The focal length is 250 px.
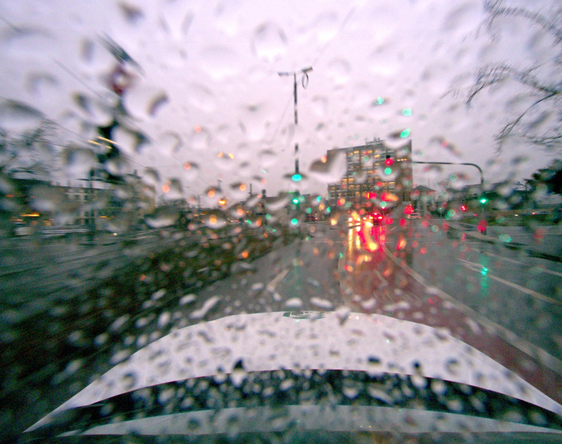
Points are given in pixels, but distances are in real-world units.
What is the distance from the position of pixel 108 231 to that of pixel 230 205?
26041 millimetres

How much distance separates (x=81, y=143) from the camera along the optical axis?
16.0 feet

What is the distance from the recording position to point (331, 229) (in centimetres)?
2807

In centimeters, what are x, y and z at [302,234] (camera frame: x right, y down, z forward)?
(157, 88, 1764)

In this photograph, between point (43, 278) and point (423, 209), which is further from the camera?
point (423, 209)

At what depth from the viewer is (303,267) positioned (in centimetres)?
756

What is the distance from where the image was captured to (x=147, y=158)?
17.0 ft

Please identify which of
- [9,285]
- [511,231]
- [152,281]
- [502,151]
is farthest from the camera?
[511,231]

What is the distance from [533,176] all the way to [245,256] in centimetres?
1863

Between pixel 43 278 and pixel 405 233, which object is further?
pixel 405 233

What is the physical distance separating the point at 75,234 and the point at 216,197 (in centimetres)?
2192

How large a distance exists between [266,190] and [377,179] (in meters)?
45.8

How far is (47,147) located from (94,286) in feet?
8.53

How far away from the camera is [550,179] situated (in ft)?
45.3

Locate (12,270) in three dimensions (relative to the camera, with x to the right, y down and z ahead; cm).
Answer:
(-300, 54, 312)

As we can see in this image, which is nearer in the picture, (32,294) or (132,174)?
(32,294)

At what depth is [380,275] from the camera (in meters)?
6.46

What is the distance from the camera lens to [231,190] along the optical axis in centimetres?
2444

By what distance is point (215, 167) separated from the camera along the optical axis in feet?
78.2

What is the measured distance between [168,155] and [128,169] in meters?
0.75

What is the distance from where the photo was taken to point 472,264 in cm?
745

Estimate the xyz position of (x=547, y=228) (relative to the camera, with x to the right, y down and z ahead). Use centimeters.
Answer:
(2130, 54, 1866)

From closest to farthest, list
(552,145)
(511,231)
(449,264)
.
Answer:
(449,264), (552,145), (511,231)
